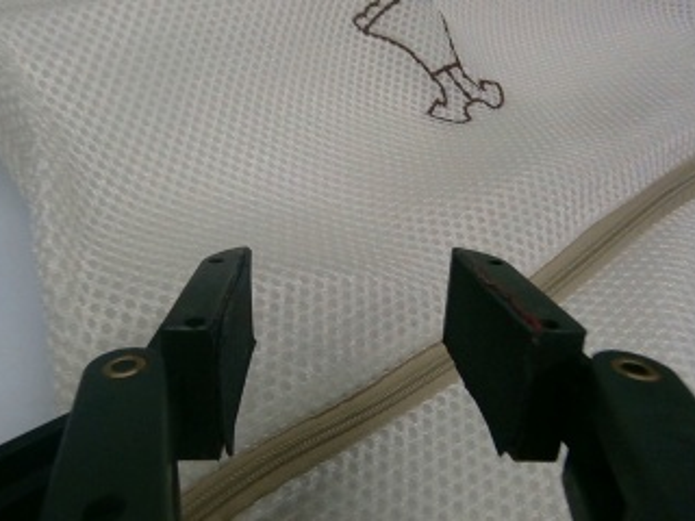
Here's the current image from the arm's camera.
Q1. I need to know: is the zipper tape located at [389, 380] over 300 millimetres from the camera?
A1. No.

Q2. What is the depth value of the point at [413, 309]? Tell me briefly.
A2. Maybe 164 millimetres.

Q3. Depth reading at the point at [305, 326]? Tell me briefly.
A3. About 144 millimetres.

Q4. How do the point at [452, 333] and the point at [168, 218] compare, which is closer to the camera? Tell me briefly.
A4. The point at [452, 333] is nearer.

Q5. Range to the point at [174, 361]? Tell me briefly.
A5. Approximately 73 millimetres.

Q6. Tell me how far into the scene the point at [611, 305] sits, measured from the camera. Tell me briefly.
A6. Its depth is about 186 millimetres.

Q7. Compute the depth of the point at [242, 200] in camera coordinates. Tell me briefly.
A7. Somewhere near 176 millimetres.

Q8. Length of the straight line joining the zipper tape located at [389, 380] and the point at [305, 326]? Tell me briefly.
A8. Straight line: 30 millimetres.

